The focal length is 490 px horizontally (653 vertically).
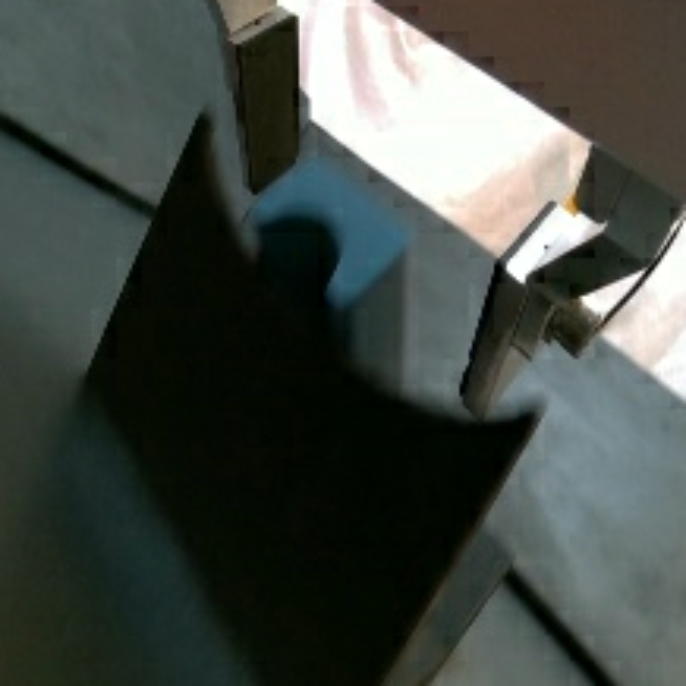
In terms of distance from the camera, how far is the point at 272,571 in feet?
0.379

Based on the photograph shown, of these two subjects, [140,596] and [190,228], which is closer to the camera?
[140,596]

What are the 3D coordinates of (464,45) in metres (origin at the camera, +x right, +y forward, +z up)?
(0.020, 0.081, 0.036)

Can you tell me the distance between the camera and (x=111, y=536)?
11.4 centimetres

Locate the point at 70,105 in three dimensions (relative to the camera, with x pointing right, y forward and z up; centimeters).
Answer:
(-18.4, 33.1, 12.1)

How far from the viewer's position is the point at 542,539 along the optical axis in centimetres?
30.7

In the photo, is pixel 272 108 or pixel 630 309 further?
pixel 630 309

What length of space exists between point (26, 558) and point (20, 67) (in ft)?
0.980

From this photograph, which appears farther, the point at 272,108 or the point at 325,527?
the point at 272,108

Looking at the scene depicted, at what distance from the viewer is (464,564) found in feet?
0.591

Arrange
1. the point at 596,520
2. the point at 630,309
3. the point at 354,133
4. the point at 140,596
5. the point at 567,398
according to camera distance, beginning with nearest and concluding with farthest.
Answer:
the point at 140,596 < the point at 596,520 < the point at 567,398 < the point at 630,309 < the point at 354,133

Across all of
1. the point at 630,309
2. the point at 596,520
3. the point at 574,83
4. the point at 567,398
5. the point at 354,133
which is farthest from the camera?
the point at 354,133

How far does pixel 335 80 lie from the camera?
0.723 meters

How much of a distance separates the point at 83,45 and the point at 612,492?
43.2cm

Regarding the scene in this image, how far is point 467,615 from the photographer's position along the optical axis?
0.171 meters

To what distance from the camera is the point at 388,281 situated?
118mm

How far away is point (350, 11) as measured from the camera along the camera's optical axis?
29.00 inches

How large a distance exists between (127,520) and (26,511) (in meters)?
0.024

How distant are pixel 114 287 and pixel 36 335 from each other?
0.078 meters

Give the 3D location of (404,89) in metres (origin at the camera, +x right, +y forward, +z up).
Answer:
(0.082, 0.670, 0.255)

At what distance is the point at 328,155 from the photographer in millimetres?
554

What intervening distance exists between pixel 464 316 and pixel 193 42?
0.302m

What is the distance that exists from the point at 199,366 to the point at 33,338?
6.1 cm
